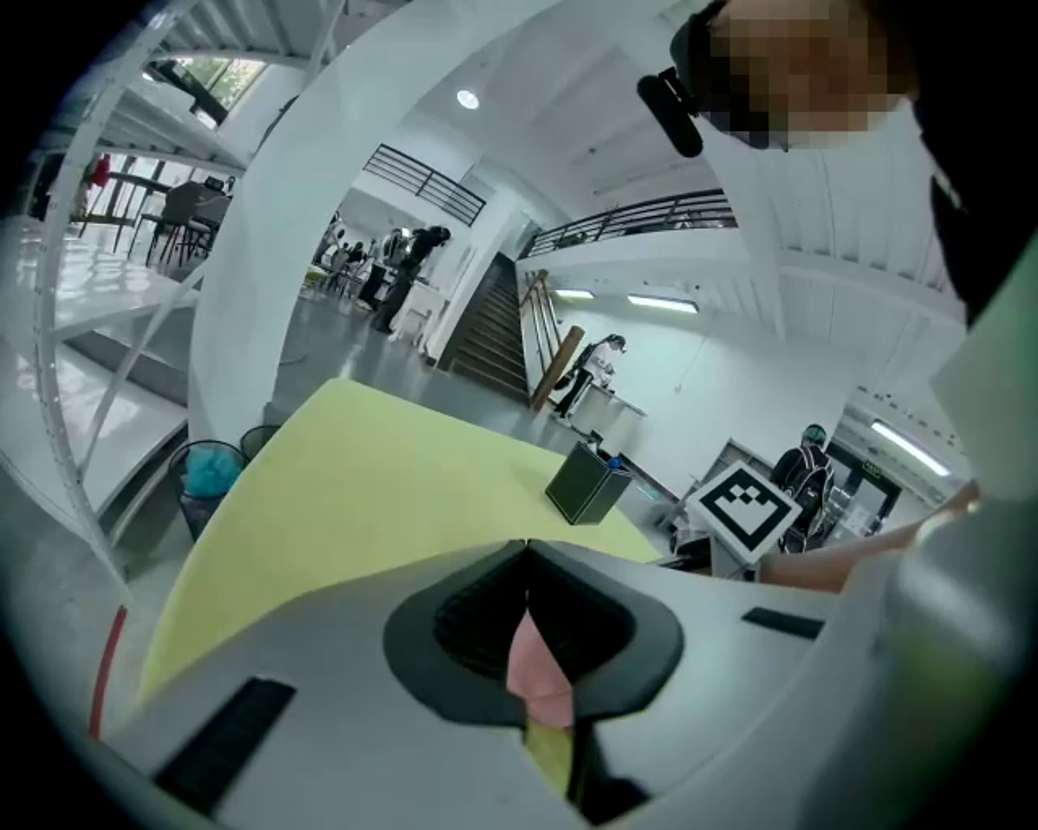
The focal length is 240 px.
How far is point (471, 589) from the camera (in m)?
0.07
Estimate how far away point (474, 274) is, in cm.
240.5
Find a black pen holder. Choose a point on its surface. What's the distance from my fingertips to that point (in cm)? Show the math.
Where the fingertips would meet: pixel (539, 531), depth ≈ 11.0 cm
Black pen holder: pixel (586, 482), depth ≈ 38.8 cm
Ahead = object depth - fingertip depth = 38.8 - 11.0 = 27.8 cm
Right of the fingertips ≈ 9.6 cm
Down from the fingertips ≈ 5.1 cm
Distance = sqrt(ahead^2 + right^2 + down^2) = sqrt(27.8^2 + 9.6^2 + 5.1^2) = 29.8 cm
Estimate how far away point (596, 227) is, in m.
3.74
